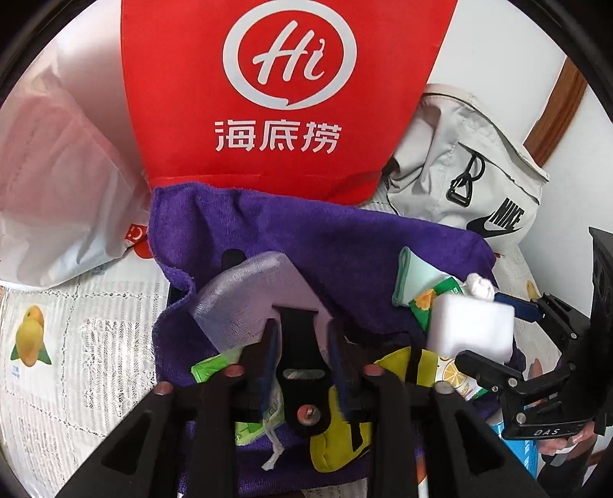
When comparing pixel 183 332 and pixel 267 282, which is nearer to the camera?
pixel 183 332

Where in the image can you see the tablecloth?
(77, 337)

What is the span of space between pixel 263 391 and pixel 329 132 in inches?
6.83

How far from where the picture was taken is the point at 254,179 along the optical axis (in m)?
0.185

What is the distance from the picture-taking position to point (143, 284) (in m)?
0.166

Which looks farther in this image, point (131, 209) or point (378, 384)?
point (131, 209)

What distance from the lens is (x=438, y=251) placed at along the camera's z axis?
9.31 inches

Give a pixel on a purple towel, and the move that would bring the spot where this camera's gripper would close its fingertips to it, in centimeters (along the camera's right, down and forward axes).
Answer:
[307,238], offset (0.4, -5.9, 7.3)

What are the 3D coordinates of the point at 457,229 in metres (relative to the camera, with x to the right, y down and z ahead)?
(0.186, -0.044, 0.237)

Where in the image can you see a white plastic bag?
[58, 184]

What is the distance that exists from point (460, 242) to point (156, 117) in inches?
12.78

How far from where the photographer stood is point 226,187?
185 mm

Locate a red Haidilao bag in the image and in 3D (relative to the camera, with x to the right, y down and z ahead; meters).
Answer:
(284,96), at (-0.013, -0.114, 0.128)

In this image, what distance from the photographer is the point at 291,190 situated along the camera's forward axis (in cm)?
20.5

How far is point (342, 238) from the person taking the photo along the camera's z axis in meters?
0.211

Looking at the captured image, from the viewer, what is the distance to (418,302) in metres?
0.191

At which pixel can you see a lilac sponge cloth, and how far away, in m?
(249, 295), 0.157 m

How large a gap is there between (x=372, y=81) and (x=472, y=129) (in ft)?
0.448

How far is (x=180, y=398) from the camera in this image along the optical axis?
0.065m

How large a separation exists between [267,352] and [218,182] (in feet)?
0.489

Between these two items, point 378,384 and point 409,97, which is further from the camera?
point 409,97

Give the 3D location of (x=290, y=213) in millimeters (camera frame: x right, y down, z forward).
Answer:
(-10, -44, 193)
